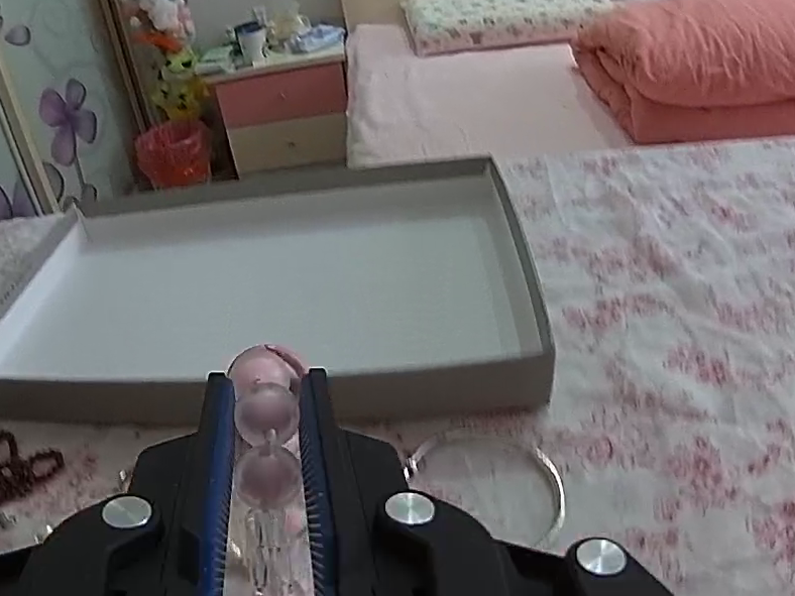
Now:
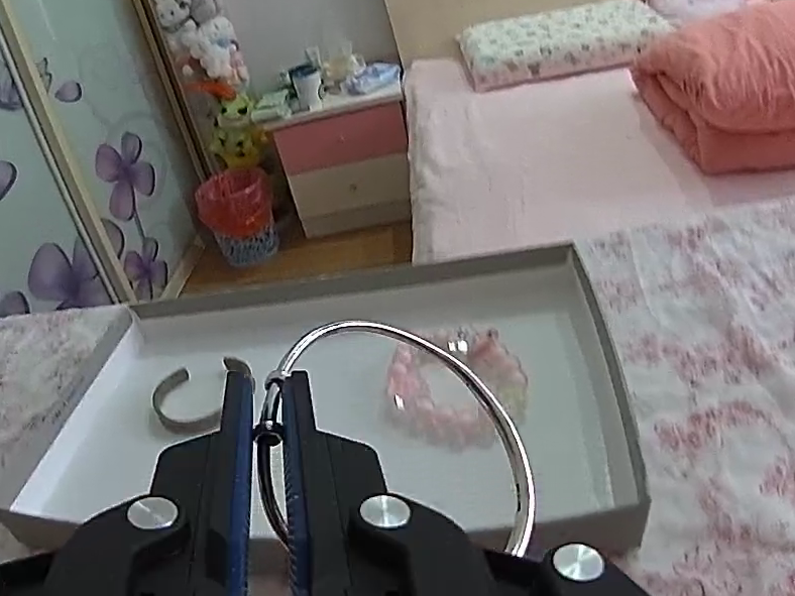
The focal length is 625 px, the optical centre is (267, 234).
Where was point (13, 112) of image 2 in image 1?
out of view
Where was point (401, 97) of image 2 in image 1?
[343, 57]
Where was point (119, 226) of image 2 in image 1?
[59, 170]
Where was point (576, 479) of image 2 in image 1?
[488, 348]
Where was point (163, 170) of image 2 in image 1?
[105, 119]
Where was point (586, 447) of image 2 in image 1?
[497, 322]
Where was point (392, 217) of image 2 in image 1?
hidden
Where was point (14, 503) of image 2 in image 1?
out of view
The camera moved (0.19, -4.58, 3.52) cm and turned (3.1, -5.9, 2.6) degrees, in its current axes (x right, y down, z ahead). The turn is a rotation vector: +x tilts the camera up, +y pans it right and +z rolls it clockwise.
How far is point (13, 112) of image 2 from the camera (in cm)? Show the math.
In image 1: out of view, so can't triangulate
Depth: about 152.8 cm
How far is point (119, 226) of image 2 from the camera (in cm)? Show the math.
In image 1: (59, 170)
Lens distortion: too large to triangulate
Depth: about 189.0 cm
